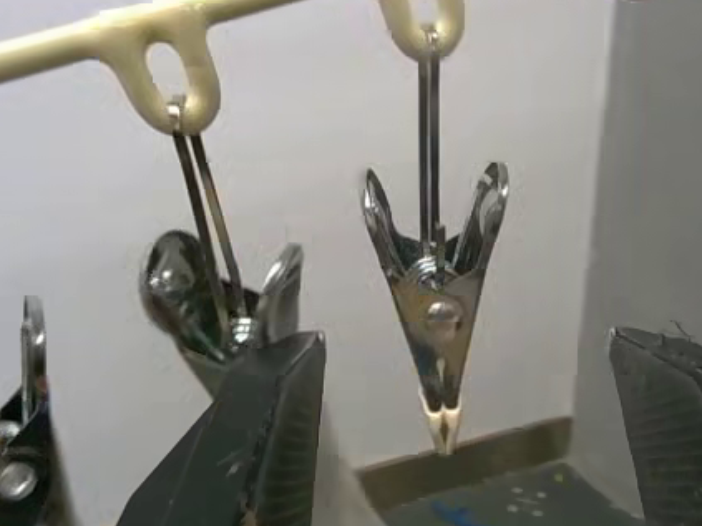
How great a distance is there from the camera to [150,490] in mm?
70

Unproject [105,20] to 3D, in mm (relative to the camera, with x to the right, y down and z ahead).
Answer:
(-44, -44, 125)

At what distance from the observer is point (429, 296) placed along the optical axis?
0.136m

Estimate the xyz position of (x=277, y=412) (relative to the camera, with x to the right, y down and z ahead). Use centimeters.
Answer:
(-0.8, 1.7, 7.6)

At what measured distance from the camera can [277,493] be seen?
0.233ft

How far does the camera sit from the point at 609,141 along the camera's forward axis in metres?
0.869

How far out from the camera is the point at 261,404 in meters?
0.077

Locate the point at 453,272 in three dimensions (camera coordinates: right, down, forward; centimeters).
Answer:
(2.1, 0.2, 13.5)

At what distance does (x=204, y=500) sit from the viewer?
0.065m

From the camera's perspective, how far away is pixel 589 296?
962mm

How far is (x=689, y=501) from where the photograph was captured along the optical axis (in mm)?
73

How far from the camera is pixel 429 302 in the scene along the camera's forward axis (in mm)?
137
